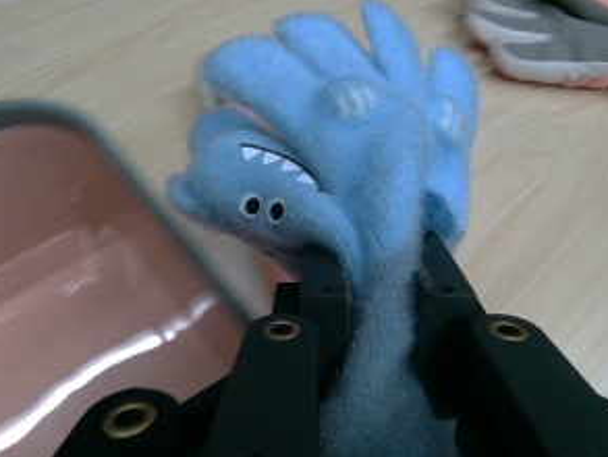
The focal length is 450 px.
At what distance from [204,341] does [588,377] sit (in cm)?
21.2

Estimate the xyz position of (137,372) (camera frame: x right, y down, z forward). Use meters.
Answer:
(-0.082, 0.072, 0.227)

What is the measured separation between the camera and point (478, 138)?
0.320m

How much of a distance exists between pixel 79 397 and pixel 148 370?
3.2 centimetres

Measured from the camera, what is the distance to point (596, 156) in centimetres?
32.3

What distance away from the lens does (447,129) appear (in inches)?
4.28

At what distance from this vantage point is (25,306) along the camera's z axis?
0.780 ft

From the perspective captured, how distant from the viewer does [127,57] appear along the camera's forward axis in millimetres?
328

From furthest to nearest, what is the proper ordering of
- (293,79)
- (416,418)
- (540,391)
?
(293,79)
(416,418)
(540,391)

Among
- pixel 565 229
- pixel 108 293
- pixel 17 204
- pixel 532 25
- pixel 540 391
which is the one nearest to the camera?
pixel 540 391

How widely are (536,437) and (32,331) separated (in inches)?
9.69

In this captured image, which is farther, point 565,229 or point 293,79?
point 565,229

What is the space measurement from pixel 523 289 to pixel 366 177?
0.705 ft

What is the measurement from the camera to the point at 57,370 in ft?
0.738

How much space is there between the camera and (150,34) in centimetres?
34.1

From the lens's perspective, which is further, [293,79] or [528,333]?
[293,79]

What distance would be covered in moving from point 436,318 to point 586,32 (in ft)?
1.199

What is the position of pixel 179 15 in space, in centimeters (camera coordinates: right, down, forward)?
(-9.6, -16.5, 35.4)

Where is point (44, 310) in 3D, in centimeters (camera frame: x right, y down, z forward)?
(-13.3, 4.2, 23.8)

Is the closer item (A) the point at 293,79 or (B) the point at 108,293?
(A) the point at 293,79

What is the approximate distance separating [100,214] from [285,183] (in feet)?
0.598

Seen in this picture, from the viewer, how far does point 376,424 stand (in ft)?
0.267

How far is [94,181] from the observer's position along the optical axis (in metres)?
0.219
